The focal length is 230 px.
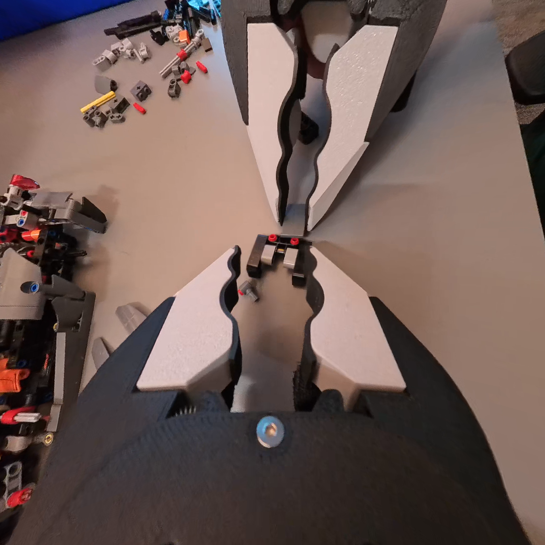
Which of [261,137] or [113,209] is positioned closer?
[261,137]

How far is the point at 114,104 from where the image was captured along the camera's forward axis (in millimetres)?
228

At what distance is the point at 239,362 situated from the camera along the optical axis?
8.1cm

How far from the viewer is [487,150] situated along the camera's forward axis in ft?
0.530

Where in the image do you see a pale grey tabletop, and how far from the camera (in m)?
(176, 176), 0.202 m

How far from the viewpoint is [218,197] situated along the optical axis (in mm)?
190

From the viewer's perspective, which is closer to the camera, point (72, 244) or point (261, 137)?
point (261, 137)

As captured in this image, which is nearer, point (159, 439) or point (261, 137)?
point (159, 439)

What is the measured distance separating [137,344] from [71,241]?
0.182 m

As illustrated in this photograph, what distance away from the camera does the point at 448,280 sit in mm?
145

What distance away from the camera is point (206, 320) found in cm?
8.2

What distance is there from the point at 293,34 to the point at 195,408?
0.176 m

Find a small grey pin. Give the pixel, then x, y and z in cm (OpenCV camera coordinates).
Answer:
(249, 290), at (-1.6, 1.3, 15.9)

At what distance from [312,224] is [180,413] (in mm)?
131

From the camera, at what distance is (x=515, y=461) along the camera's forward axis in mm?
119

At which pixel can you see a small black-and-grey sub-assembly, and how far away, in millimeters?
(278,256), 168 millimeters

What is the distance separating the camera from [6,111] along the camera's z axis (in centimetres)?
26.8

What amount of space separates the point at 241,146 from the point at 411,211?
146mm

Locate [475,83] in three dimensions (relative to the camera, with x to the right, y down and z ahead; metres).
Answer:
(0.156, -0.145, 0.176)

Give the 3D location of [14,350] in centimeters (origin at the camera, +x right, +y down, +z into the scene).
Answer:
(-17.5, 5.3, 15.5)
